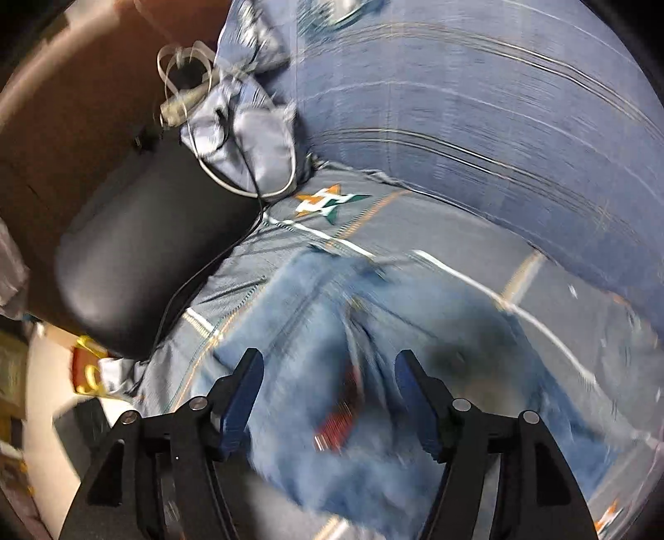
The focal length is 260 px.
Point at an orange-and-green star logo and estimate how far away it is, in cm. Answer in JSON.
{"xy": [326, 199], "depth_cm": 35.9}
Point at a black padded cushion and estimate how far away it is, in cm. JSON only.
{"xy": [160, 222], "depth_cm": 28.9}
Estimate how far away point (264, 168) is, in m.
0.340
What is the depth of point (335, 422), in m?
0.160
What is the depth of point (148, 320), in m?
0.275
